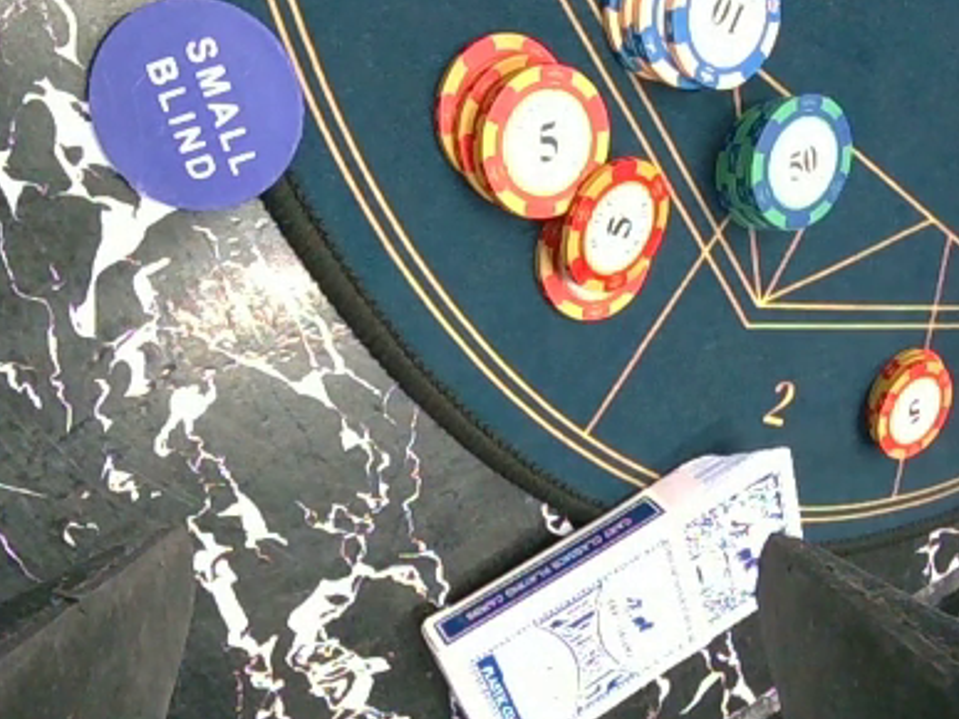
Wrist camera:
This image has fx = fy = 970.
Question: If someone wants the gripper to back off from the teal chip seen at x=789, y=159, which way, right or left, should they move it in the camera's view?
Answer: left

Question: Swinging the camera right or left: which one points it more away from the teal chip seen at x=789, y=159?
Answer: left

